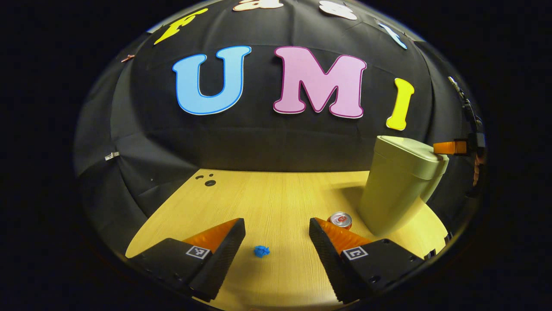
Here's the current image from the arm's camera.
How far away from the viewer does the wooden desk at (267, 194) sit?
Approximately 51.9cm.
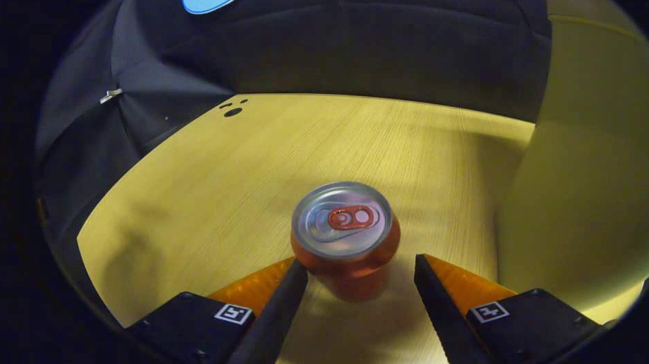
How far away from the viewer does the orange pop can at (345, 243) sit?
Approximately 10.4cm.
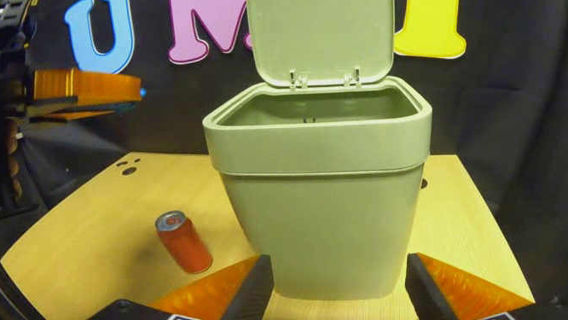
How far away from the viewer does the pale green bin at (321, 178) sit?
Approximately 22.5cm.
